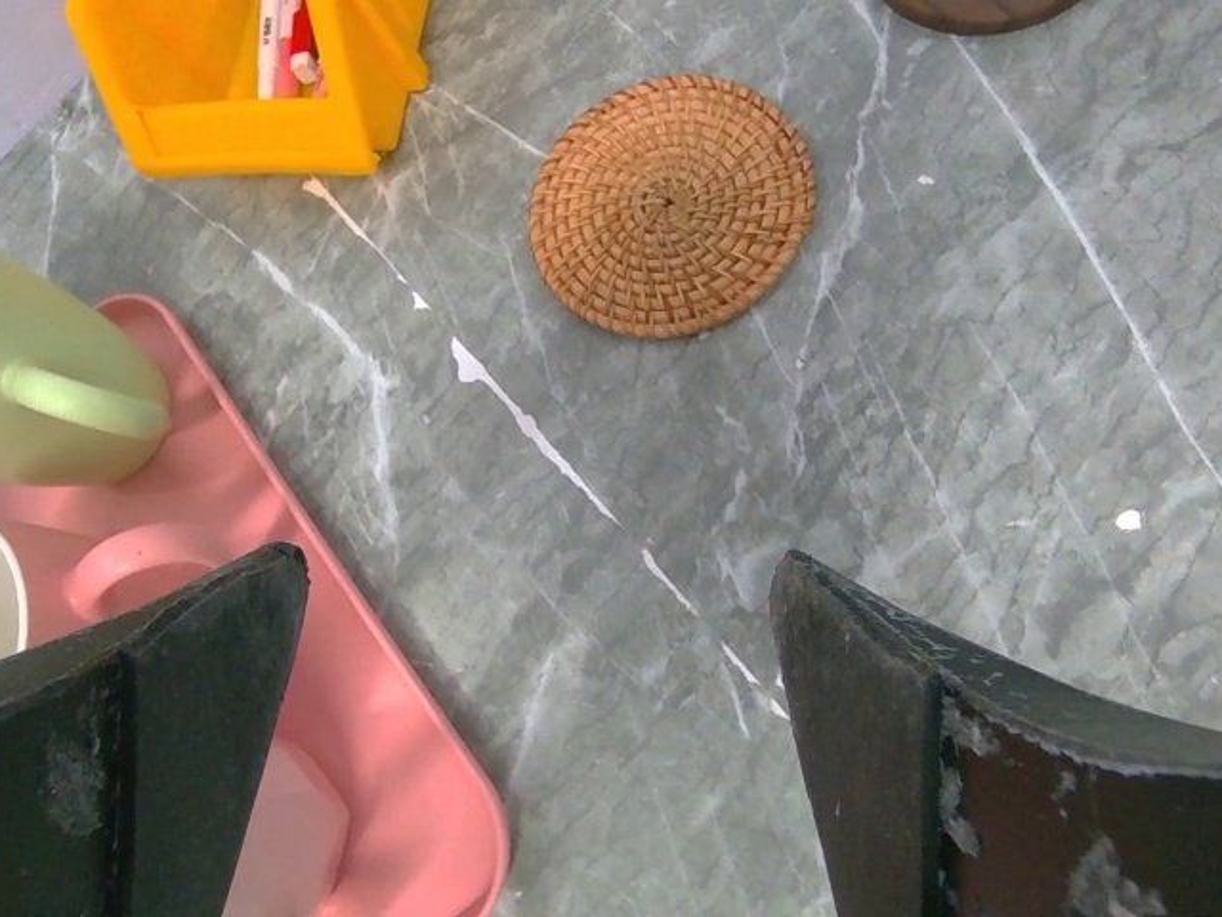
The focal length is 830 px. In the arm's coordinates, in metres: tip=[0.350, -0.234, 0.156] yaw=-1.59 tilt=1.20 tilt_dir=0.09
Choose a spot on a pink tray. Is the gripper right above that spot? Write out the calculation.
Pink tray: pixel (424, 849)
Spot straight below the gripper: (663, 632)
Error right in the picture ≈ -0.084 m
Error up in the picture ≈ -0.072 m
Picture right, in the arm's axes = (cos(yaw), sin(yaw)) = (cos(-1.59), sin(-1.59)) = (-0.019, -1.000)
Picture up, in the arm's axes = (-sin(yaw), cos(yaw)) = (1.000, -0.019)
Move = error right × picture right + error up × picture up = -0.084 × (-0.019, -1.000) + (-0.072) × (1.000, -0.019) = (-0.070, 0.085) m
Goal = tip + move = (0.350, -0.234) + (-0.070, 0.085) = (0.280, -0.149) m
Length of the move = √((-0.070)² + 0.085²) = 0.110 m
Lined up (within 0.02 m)? 0.110 ≥ 0.02, so no
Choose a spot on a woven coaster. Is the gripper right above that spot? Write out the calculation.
Woven coaster: pixel (673, 201)
Spot straight below the gripper: (663, 632)
Error right in the picture ≈ 0.009 m
Error up in the picture ≈ 0.156 m
Picture right, in the arm's axes = (cos(yaw), sin(yaw)) = (cos(-1.59), sin(-1.59)) = (-0.019, -1.000)
Picture up, in the arm's axes = (-sin(yaw), cos(yaw)) = (1.000, -0.019)
Move = error right × picture right + error up × picture up = 0.009 × (-0.019, -1.000) + 0.156 × (1.000, -0.019) = (0.156, -0.012) m
Goal = tip + move = (0.350, -0.234) + (0.156, -0.012) = (0.506, -0.246) m
Length of the move = √(0.156² + (-0.012)²) = 0.156 m
Lined up (within 0.02 m)? 0.156 ≥ 0.02, so no
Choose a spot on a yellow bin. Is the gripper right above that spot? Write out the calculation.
Yellow bin: pixel (167, 52)
Spot straight below the gripper: (663, 632)
Error right in the picture ≈ -0.203 m
Error up in the picture ≈ 0.245 m
Picture right, in the arm's axes = (cos(yaw), sin(yaw)) = (cos(-1.59), sin(-1.59)) = (-0.019, -1.000)
Picture up, in the arm's axes = (-sin(yaw), cos(yaw)) = (1.000, -0.019)
Move = error right × picture right + error up × picture up = -0.203 × (-0.019, -1.000) + 0.245 × (1.000, -0.019) = (0.249, 0.198) m
Goal = tip + move = (0.350, -0.234) + (0.249, 0.198) = (0.599, -0.036) m
Length of the move = √(0.249² + 0.198²) = 0.318 m
Lined up (within 0.02 m)? 0.318 ≥ 0.02, so no
